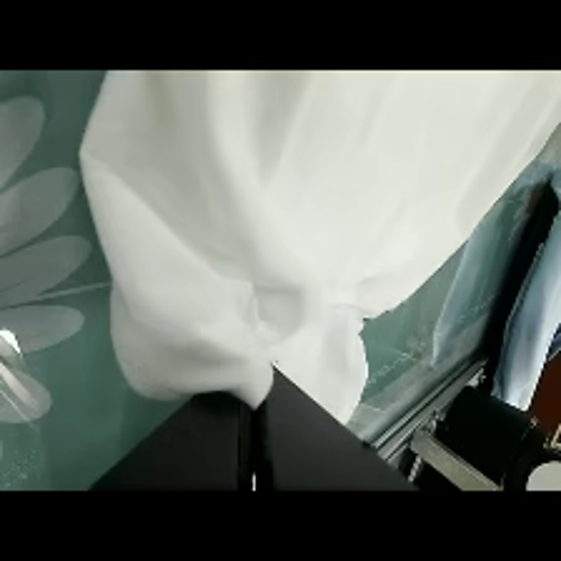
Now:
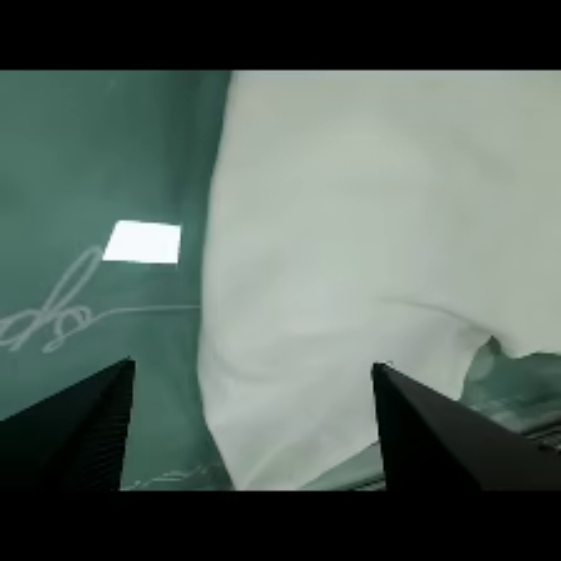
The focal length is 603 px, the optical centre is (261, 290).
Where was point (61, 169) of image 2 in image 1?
out of view
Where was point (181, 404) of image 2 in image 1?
out of view
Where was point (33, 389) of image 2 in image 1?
out of view
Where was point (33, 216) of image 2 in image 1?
out of view
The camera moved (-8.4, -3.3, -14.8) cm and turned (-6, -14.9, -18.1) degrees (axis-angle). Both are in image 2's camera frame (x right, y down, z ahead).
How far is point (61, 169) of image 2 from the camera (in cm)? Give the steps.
In image 1: out of view, so can't triangulate
Depth ~ 18.4 cm
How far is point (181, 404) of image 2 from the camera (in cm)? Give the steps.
In image 1: out of view, so can't triangulate
Depth ~ 29.2 cm
